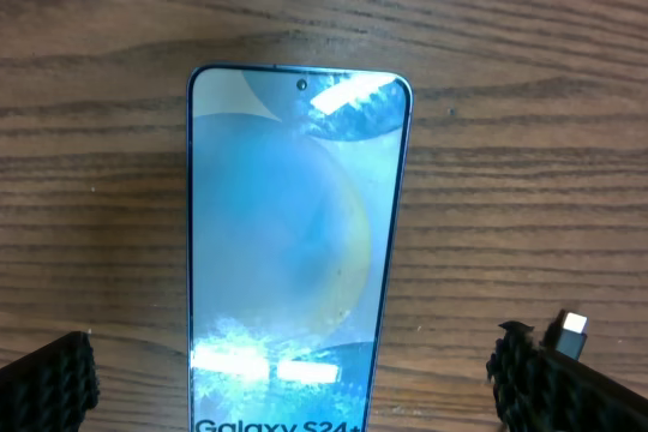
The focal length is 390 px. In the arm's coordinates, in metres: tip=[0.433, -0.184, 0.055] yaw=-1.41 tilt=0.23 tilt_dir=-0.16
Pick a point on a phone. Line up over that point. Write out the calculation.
Phone: pixel (299, 131)
Spot straight below the gripper: (270, 275)
Error right in the picture ≈ 0.009 m
Error up in the picture ≈ 0.052 m
Picture right, in the arm's axes = (cos(yaw), sin(yaw)) = (cos(-1.41), sin(-1.41)) = (0.160, -0.987)
Picture up, in the arm's axes = (-sin(yaw), cos(yaw)) = (0.987, 0.160)
Move = error right × picture right + error up × picture up = 0.009 × (0.160, -0.987) + 0.052 × (0.987, 0.160) = (0.053, -0.001) m
New position = tip + move = (0.433, -0.184) + (0.053, -0.001) = (0.486, -0.185) m
Length of the move = √(0.053² + (-0.001)²) = 0.053 m
Lined up before the move (within 0.02 m)? 0.053 ≥ 0.02, so no
